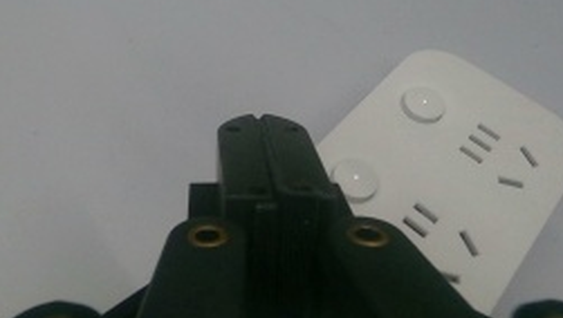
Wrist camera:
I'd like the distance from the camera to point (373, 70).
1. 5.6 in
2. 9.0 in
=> 2.
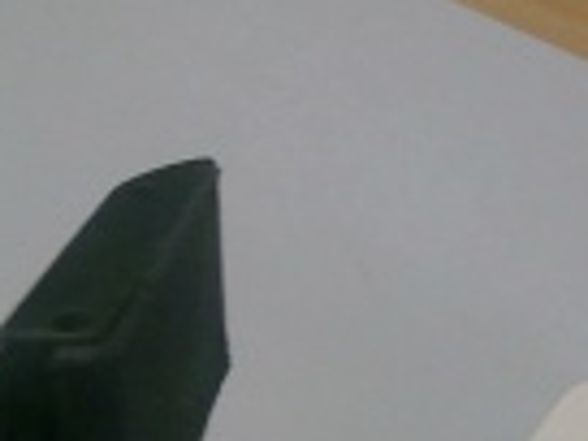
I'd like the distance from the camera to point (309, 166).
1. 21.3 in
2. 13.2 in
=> 2.
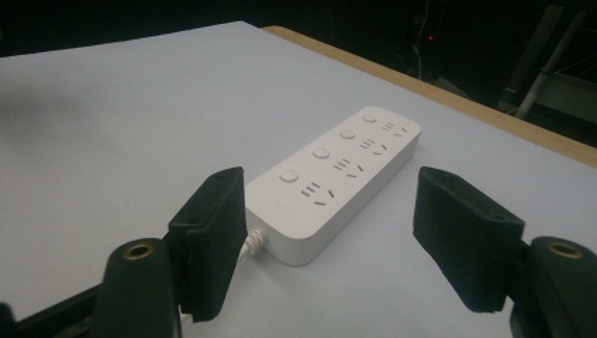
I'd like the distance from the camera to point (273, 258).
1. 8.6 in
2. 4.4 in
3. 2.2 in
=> 1.
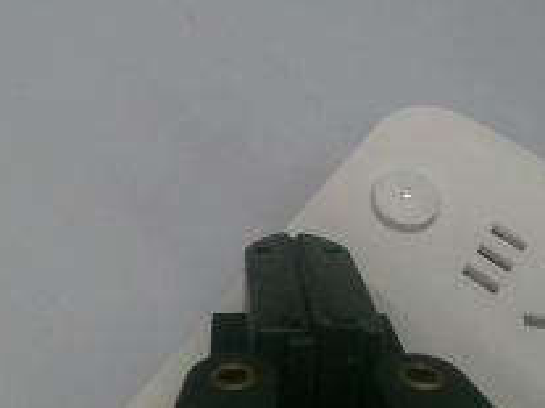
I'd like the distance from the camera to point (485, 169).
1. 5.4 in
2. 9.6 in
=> 1.
